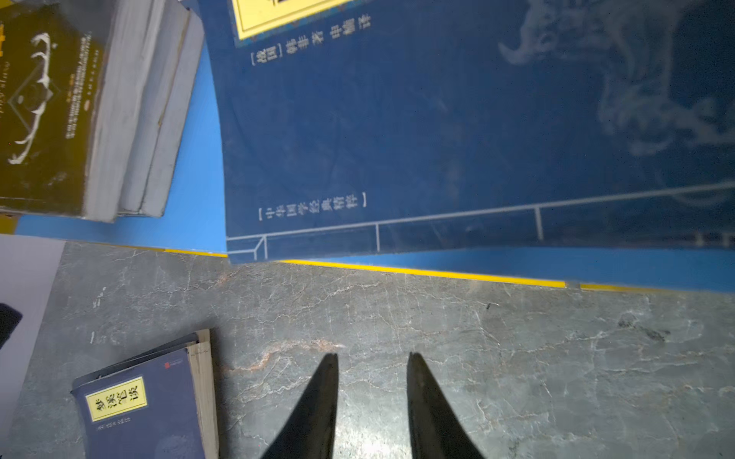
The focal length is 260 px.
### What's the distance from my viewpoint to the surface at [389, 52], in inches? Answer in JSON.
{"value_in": 3.5}

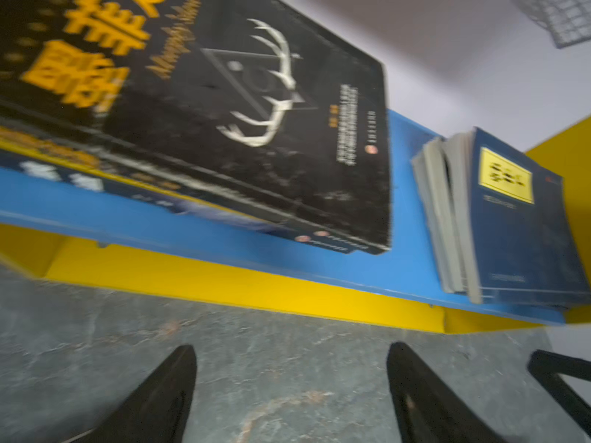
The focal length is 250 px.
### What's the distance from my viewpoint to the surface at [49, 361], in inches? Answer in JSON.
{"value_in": 7.6}

